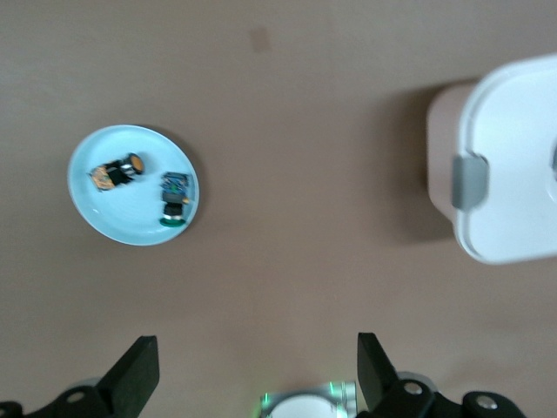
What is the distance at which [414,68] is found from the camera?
480 millimetres

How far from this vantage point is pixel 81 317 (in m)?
0.593

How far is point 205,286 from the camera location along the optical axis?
585mm

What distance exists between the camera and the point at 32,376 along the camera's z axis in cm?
63.1

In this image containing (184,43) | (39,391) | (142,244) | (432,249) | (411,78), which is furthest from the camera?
(39,391)

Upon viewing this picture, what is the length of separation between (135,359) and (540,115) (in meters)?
0.439

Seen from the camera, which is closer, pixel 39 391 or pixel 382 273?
pixel 382 273

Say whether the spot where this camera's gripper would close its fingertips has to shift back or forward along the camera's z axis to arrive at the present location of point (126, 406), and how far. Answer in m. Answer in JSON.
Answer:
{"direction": "back", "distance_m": 0.045}

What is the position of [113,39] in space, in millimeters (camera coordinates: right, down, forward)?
(-224, -232, 447)

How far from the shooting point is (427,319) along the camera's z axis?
2.087 ft

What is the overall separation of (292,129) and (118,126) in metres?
0.246

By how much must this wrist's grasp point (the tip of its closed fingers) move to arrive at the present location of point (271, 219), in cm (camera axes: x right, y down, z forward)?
(-0.6, -5.1, 38.4)

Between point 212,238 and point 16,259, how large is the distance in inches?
12.75

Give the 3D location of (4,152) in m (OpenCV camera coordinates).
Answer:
(-0.406, -0.088, 0.491)

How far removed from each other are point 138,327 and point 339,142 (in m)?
0.478

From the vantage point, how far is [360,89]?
0.486 metres

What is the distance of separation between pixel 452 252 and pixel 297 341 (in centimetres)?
32.4

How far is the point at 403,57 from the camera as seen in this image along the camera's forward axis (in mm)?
474

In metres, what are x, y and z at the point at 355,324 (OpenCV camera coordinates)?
(0.139, 0.209, 0.631)

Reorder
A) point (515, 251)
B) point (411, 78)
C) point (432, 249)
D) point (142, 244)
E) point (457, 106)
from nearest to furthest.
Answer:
point (457, 106) < point (515, 251) < point (411, 78) < point (142, 244) < point (432, 249)

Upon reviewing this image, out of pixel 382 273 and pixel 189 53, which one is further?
pixel 382 273

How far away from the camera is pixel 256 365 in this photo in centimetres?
65.2

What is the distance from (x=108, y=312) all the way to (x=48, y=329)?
11.6cm

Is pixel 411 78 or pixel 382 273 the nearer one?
pixel 411 78

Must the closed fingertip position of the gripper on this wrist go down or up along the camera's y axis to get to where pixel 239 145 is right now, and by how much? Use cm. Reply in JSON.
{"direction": "up", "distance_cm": 16.2}

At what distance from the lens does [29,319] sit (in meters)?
0.588

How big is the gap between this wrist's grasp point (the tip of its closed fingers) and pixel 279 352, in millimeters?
522
